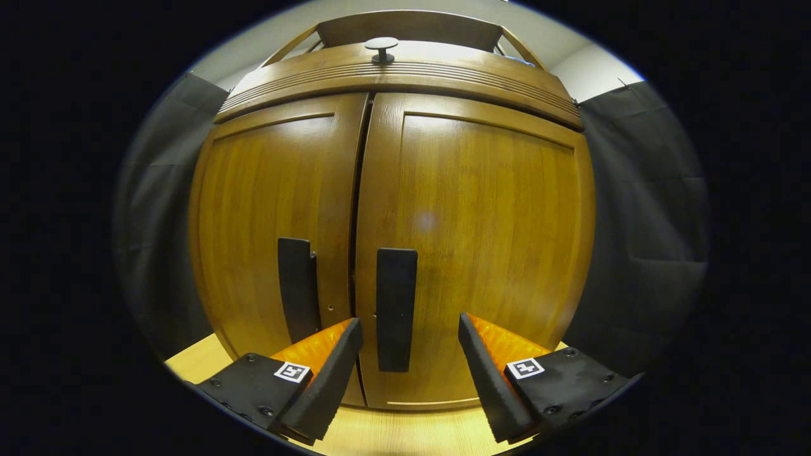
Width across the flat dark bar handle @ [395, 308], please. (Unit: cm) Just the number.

3.1

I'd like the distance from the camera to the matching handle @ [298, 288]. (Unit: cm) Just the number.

14.8

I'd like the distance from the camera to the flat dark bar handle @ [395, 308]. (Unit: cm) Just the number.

15.6

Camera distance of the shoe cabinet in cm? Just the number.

18.4

